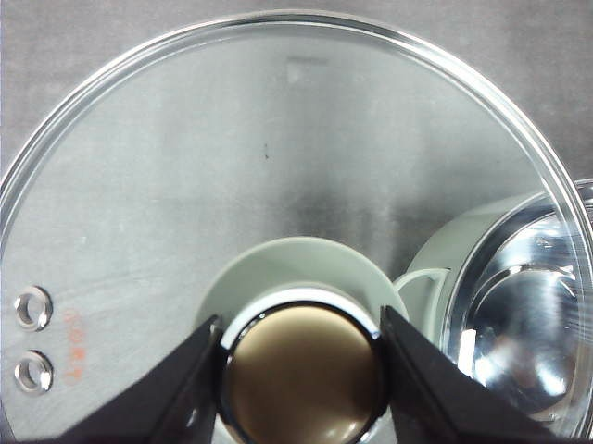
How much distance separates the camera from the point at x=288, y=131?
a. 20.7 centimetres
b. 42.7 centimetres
b
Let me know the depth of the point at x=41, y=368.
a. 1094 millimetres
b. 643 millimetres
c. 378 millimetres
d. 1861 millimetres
c
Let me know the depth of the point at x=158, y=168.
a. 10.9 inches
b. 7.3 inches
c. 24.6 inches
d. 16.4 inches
d
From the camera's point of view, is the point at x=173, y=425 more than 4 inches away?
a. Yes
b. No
b
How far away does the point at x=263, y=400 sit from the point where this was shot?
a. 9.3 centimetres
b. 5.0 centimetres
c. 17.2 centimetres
a
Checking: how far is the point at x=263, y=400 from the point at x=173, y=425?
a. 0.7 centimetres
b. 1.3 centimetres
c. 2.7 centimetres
c
